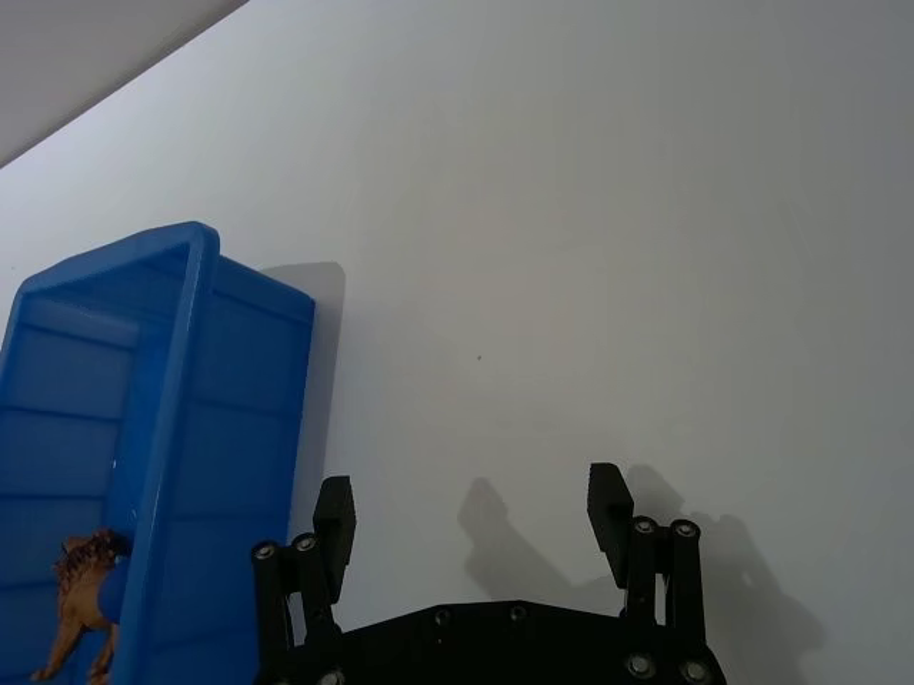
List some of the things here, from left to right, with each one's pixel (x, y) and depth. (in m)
1. brown lion figurine: [84, 564], 0.302 m
2. blue plastic bin: [153, 381], 0.360 m

